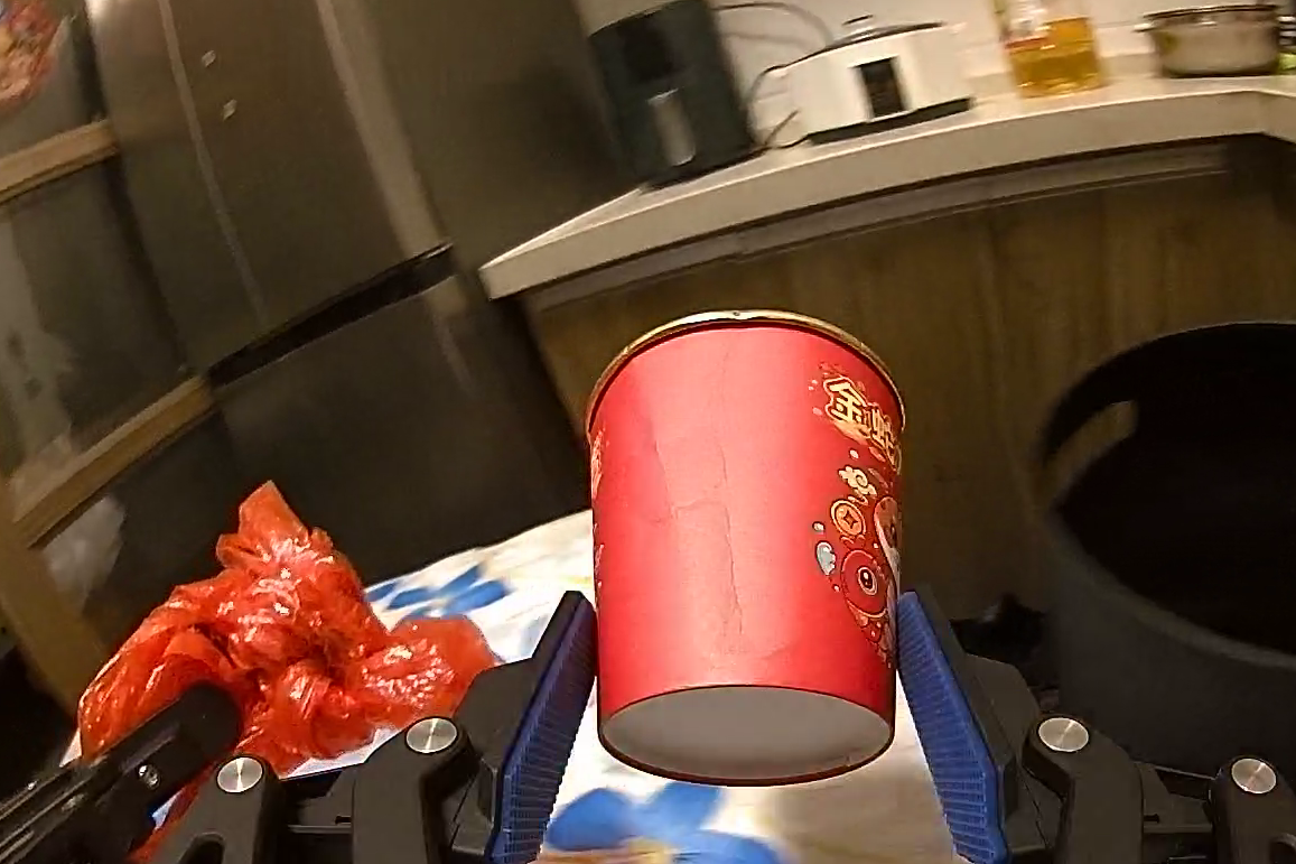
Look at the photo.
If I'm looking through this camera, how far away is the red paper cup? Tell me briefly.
Somewhere near 109 millimeters.
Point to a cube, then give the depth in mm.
There isn't a cube in this view.
